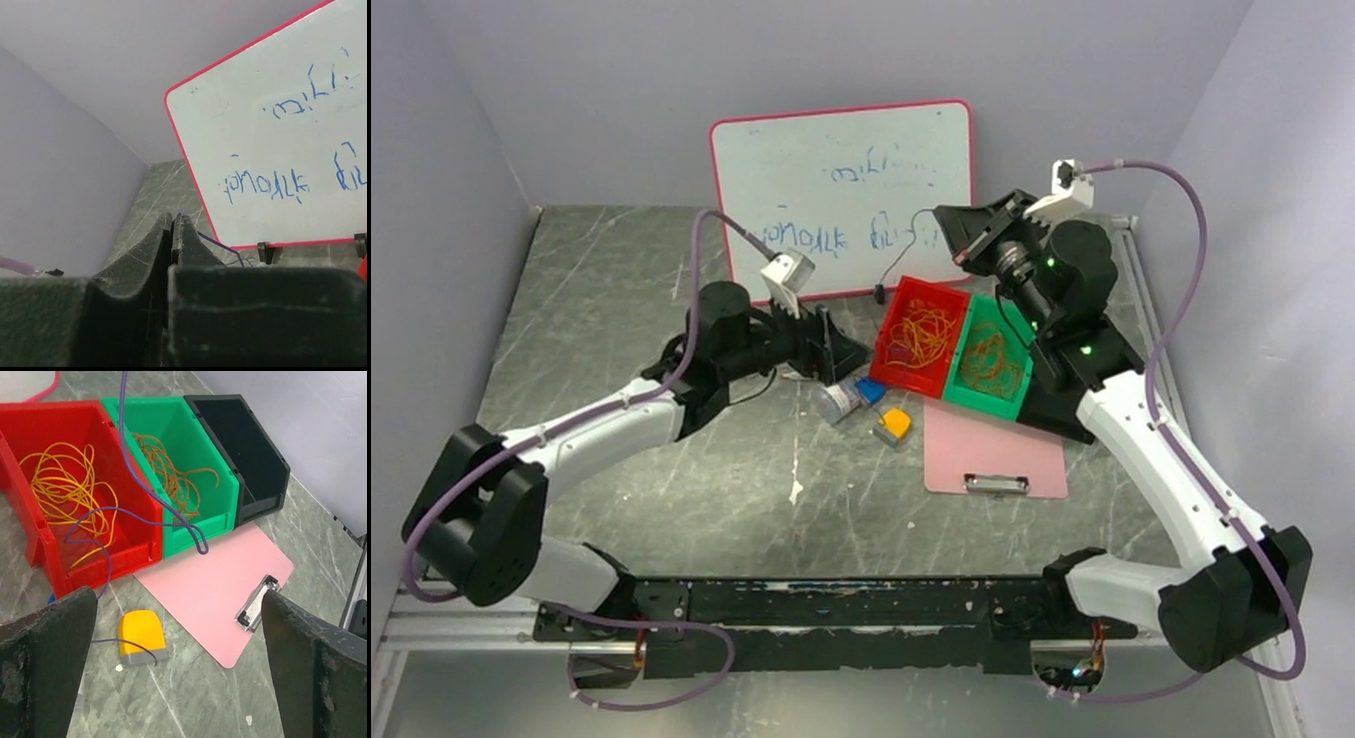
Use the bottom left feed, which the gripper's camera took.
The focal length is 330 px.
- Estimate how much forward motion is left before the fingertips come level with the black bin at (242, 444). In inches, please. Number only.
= 15.0
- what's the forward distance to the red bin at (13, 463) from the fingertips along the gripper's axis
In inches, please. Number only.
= 5.9
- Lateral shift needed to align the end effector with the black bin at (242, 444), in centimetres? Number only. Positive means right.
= 8.3
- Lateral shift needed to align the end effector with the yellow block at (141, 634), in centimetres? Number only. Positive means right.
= -4.4
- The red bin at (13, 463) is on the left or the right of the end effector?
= left
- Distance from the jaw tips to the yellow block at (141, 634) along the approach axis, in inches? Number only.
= 2.6
